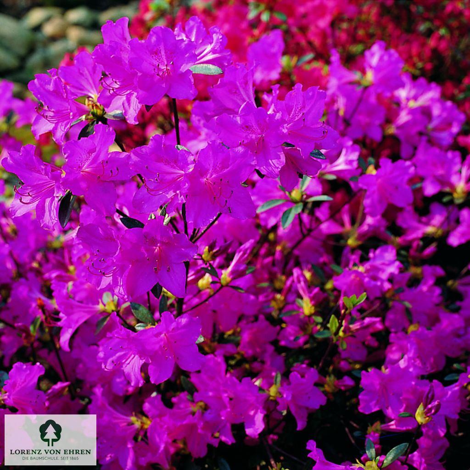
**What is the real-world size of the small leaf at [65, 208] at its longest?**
2.6 cm.

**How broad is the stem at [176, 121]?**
0.3 cm.

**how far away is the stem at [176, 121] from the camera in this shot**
48.8 cm.

